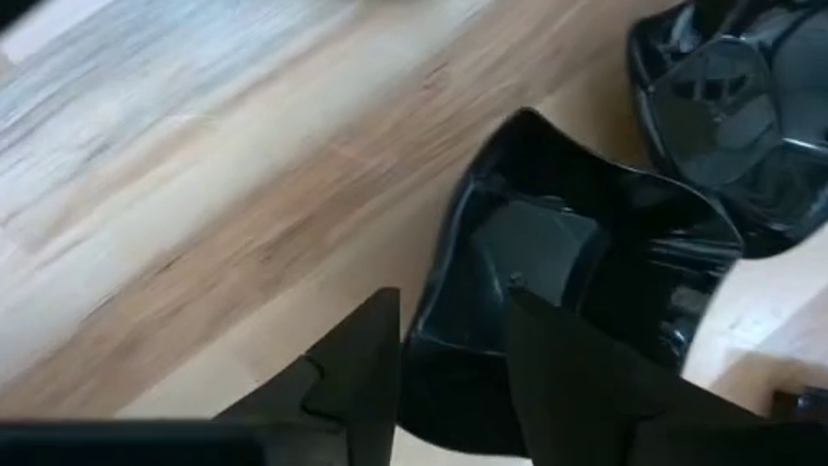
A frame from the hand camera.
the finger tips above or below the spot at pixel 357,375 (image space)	Above.
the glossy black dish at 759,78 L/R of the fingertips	Right.
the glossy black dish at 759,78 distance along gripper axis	6 cm.
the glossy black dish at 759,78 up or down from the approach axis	Up.
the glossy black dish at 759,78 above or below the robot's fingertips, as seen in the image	Above.
